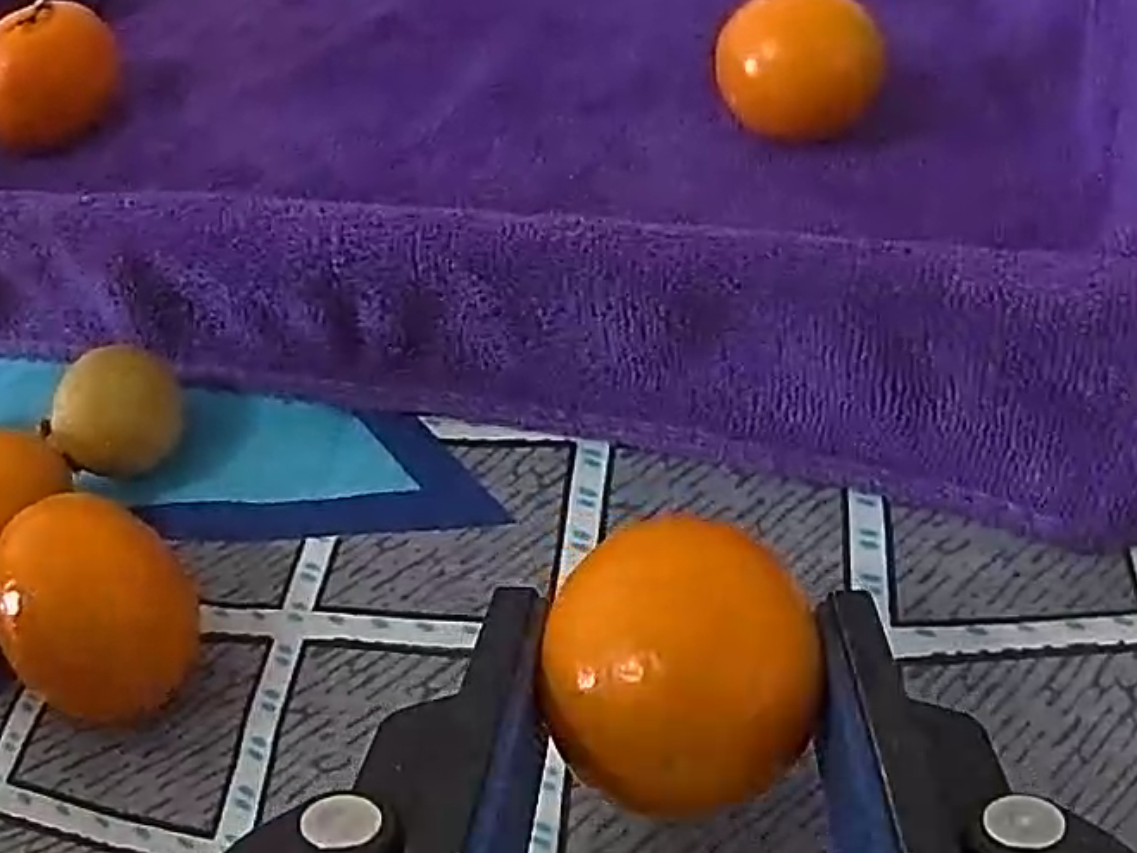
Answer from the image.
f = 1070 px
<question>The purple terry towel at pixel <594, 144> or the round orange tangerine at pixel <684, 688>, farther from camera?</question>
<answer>purple terry towel</answer>
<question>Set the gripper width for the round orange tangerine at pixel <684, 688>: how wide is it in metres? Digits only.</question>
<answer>0.029</answer>
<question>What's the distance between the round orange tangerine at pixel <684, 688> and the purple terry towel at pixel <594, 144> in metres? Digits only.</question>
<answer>0.145</answer>
